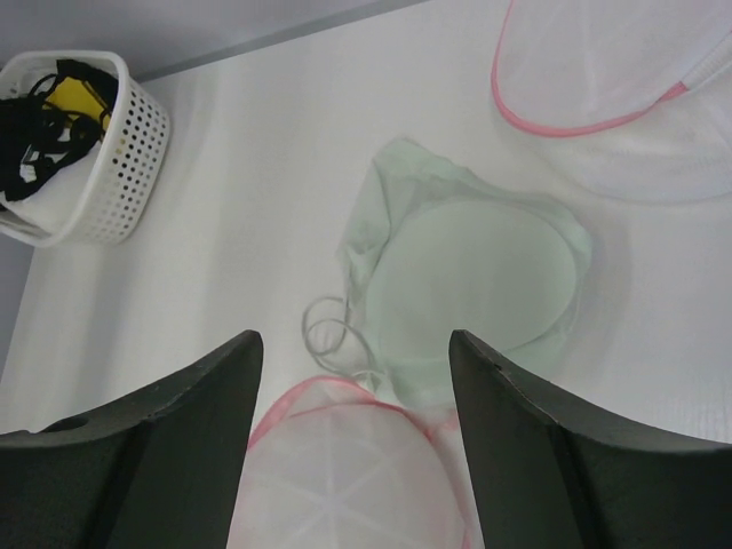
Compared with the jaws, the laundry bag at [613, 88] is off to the right.
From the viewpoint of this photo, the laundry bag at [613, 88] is 23.1 centimetres away.
